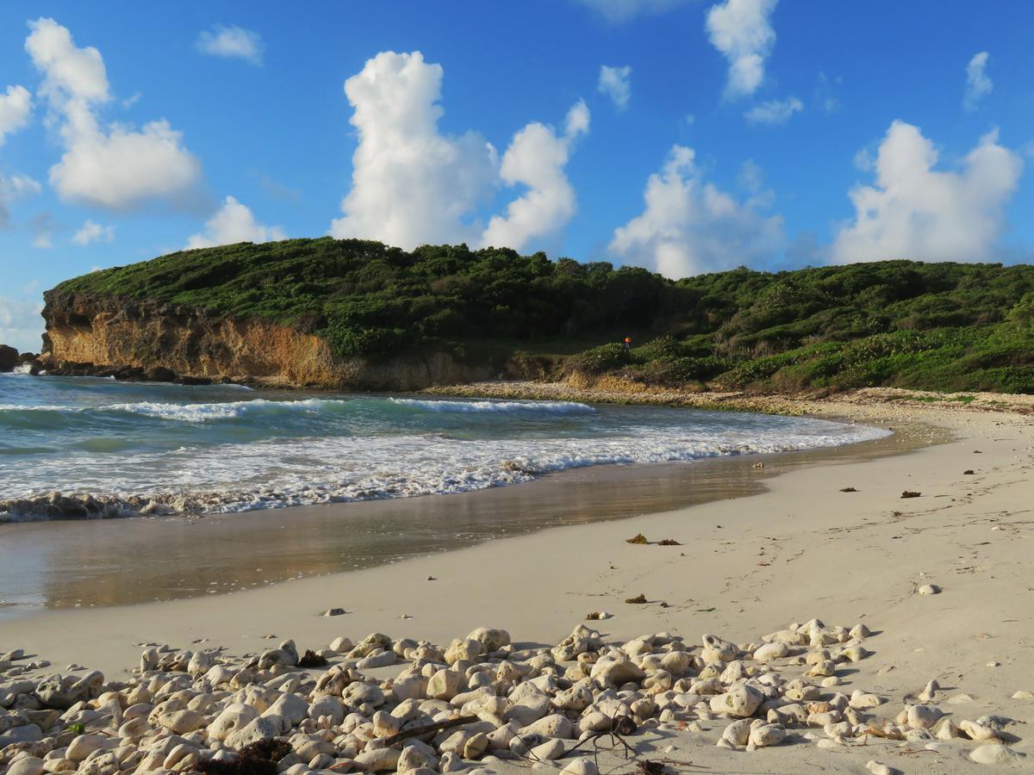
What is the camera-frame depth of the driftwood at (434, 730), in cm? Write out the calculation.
Edges: (379, 743), (477, 716)
True size across the line of sight ~ 33.4 cm
Apparent size = sqrt((477 - 379)**2 + (743 - 716)**2) = 102 px
Focal length ~ 760 px
Depth = focal length * true size / apparent size = 760 * 33.4 / 102 = 248.9 cm
